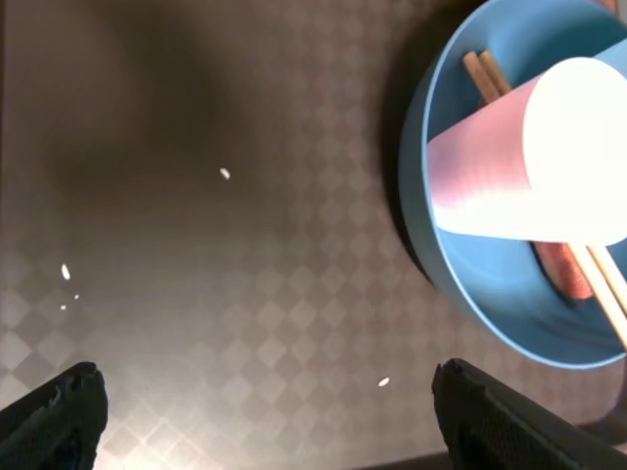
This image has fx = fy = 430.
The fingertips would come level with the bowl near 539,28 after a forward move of 20.6 cm.
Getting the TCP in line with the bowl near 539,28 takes 16.0 cm to the right and 6.8 cm up.
